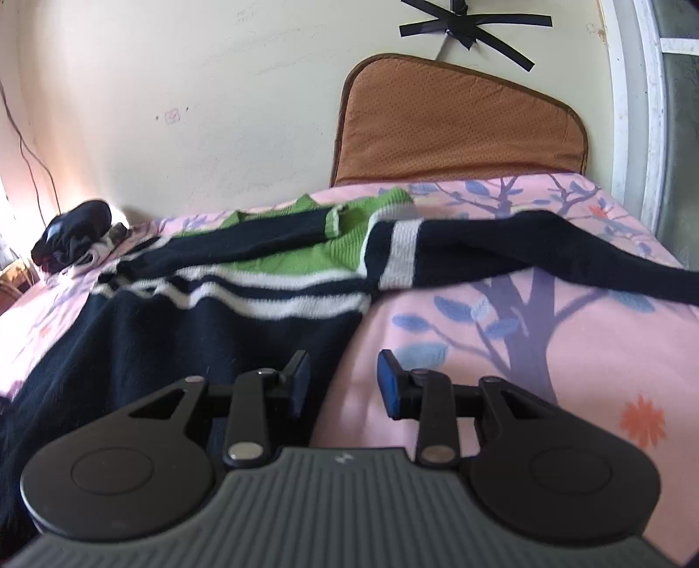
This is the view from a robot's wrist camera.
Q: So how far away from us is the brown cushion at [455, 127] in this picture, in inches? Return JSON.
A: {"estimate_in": 16.0}
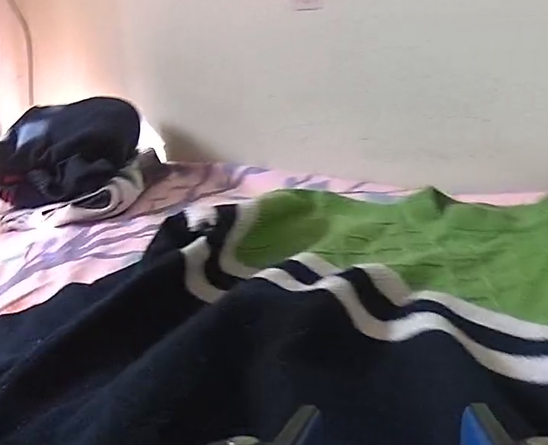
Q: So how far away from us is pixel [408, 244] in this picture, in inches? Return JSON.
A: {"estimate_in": 16.7}
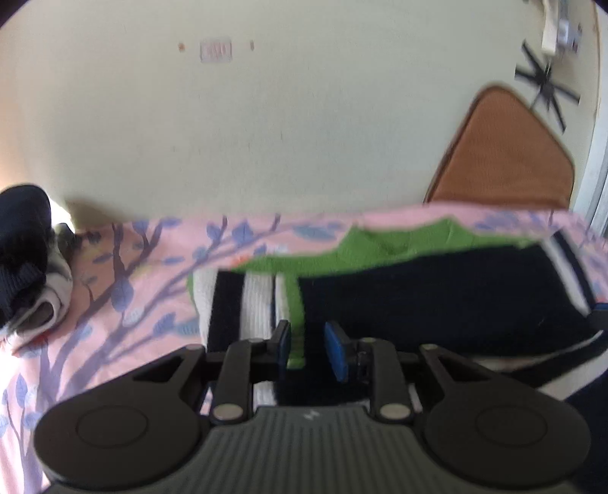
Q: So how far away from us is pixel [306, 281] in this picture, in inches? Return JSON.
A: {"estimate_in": 8.2}
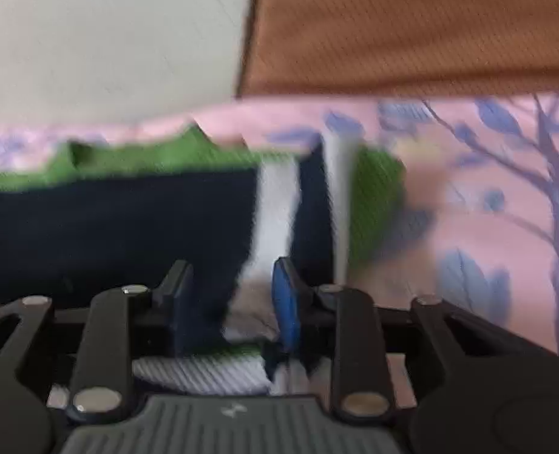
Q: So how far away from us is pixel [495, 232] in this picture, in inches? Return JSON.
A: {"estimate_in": 8.5}
